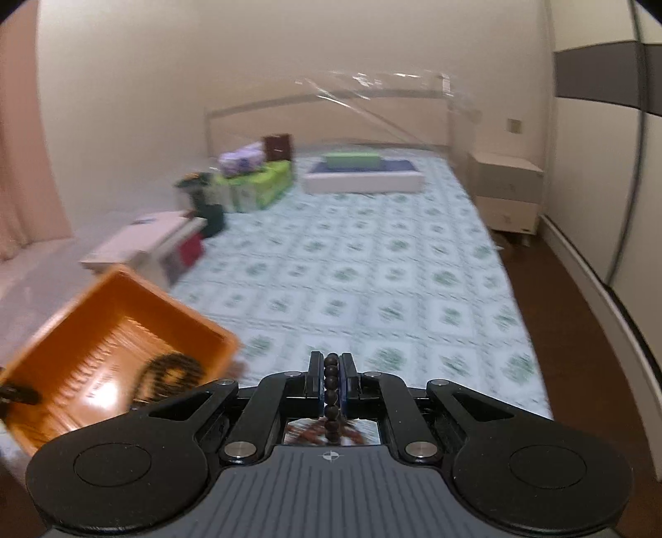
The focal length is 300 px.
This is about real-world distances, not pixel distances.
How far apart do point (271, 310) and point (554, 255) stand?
177.5 centimetres

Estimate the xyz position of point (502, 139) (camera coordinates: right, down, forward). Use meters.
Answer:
(1.091, -0.922, 1.584)

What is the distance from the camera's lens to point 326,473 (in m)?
0.050

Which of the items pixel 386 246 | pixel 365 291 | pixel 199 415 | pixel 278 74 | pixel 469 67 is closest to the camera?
pixel 199 415

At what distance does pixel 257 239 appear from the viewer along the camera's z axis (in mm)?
706

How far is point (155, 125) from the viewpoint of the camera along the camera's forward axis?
144.5 cm

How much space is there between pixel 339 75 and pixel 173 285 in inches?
67.38

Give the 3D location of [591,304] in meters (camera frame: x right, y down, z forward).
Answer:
(1.253, 0.092, 1.087)

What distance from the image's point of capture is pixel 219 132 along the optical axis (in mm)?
1922

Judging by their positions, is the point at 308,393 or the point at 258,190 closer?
the point at 308,393

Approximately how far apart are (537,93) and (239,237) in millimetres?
1980

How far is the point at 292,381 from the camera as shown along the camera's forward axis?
92 mm

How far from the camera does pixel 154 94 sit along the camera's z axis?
4.496 ft

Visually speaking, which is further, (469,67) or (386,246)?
(469,67)

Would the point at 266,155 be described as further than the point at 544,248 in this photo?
No

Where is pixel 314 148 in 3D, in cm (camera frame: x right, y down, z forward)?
(-9.5, -82.9, 174.9)

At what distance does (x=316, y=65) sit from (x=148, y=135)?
1.119 meters

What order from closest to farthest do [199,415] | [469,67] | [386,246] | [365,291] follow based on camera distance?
[199,415] → [365,291] → [386,246] → [469,67]

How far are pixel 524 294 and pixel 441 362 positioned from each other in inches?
46.81

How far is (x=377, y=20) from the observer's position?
4.481ft

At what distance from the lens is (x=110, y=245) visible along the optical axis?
21.13 inches

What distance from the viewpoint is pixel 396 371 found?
357mm

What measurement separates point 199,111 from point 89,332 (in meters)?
2.049
